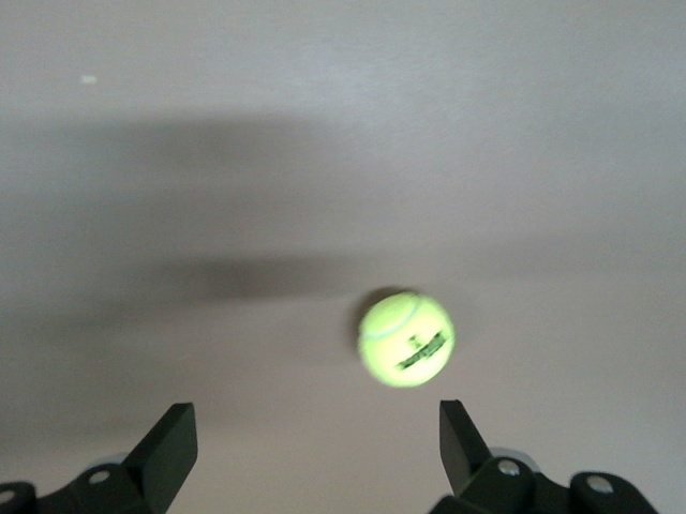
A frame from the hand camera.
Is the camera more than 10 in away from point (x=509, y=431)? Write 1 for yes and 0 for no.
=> 1
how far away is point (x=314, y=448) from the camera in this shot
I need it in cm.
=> 37.6 cm.
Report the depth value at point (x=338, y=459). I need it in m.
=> 0.383 m.
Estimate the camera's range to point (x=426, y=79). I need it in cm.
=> 28.8 cm.
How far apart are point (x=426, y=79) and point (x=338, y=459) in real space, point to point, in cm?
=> 33.2 cm.
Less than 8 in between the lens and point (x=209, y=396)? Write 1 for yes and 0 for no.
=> 0
